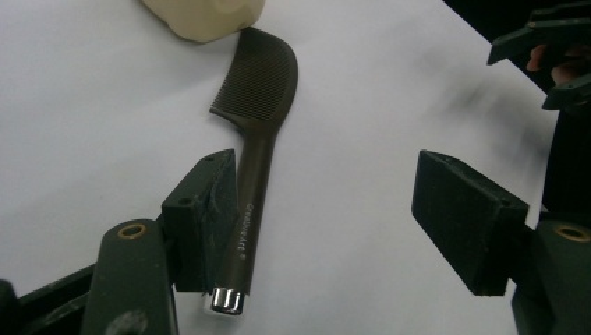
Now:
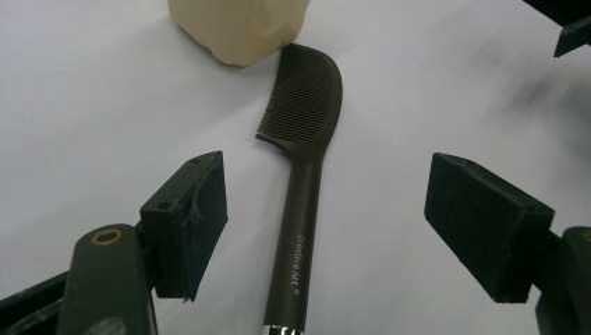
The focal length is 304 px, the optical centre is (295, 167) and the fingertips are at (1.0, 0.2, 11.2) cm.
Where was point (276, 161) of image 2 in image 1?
[229, 134]
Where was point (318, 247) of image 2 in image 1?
[267, 220]
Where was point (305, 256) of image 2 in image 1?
[253, 223]
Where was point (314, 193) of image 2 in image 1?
[265, 166]
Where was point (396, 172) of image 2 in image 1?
[346, 156]
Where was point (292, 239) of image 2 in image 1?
[241, 207]
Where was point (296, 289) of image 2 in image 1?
[242, 254]
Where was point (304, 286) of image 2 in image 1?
[250, 253]
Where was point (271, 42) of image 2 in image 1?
[230, 22]
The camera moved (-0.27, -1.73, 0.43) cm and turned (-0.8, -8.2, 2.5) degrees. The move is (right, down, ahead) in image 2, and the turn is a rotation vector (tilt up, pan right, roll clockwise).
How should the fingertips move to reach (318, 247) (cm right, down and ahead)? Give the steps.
In image 1: (267, 220)
Lens distortion: small
Corrected for the turn = (267, 220) rotated by (0.8, 8.2, -2.5) degrees = (313, 216)
Disparity in y = 216 - 247 = -31 px
Pixels from centre = 216 - 167 = 49 px
Depth = (focal length · move down - pixels from centre · move ahead) / disparity = (304 · (-1.73) - 49 · 0.43) / (-31) = (-525.92 - 21.07) / (-31) = -546.99 / (-31) = 17.6 cm
Right of the camera = (x - centre x) · depth / focal length = (318 - 295) · 17.6 / 304 = 1.3 cm
Down from the camera = (y - centre y) · depth / focal length = (247 - 167) · 17.6 / 304 = 4.6 cm
Offset = (right, down, depth) - fingertips = (1.3, 4.6, 17.6) - (1.0, 0.2, 11.2) = (0.3, 4.4, 6.4) cm
Between the fingers? no
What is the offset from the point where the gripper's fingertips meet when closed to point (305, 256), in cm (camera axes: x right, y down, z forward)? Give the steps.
In image 1: (253, 223)
Lens distortion: small
Corrected for the turn = (253, 223) rotated by (0.8, 8.2, -2.5) degrees = (299, 219)
Disparity in y = 219 - 256 = -37 px
Pixels from centre = 219 - 167 = 52 px
Depth = (focal length · move down - pixels from centre · move ahead) / disparity = (304 · (-1.73) - 52 · 0.43) / (-37) = (-525.92 - 22.36) / (-37) = -548.28 / (-37) = 14.8 cm
Right of the camera = (x - centre x) · depth / focal length = (305 - 295) · 14.8 / 304 = 0.5 cm
Down from the camera = (y - centre y) · depth / focal length = (256 - 167) · 14.8 / 304 = 4.3 cm
Offset = (right, down, depth) - fingertips = (0.5, 4.3, 14.8) - (1.0, 0.2, 11.2) = (-0.5, 4.1, 3.6) cm
Between the fingers? no
